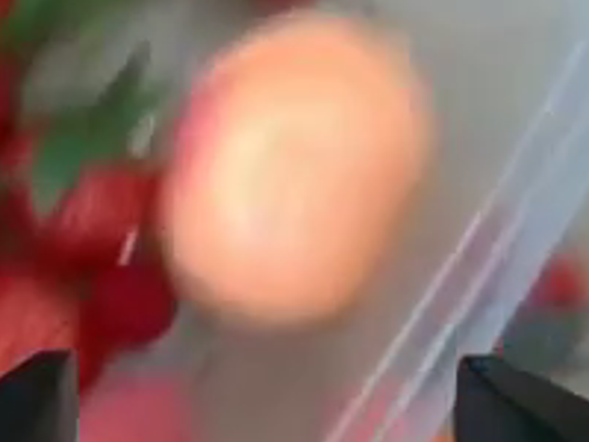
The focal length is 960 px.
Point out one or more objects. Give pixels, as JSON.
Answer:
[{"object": "round pink-orange fruit", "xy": [295, 169]}]

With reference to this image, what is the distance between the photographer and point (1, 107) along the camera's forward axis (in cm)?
17.7

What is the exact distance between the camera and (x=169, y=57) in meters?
0.199

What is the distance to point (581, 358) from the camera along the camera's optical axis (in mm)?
223

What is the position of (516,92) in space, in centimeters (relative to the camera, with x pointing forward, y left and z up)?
(22.1, -4.9, 2.9)

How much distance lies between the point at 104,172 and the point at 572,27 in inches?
4.50

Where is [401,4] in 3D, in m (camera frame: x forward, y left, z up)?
(0.215, -0.023, 0.048)

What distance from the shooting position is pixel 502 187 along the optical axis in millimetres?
219

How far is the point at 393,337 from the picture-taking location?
21.1cm

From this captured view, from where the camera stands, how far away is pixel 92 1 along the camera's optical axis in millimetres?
186

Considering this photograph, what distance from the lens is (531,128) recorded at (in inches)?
8.73

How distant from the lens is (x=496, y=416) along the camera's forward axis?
0.098m

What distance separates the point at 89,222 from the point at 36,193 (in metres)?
0.012
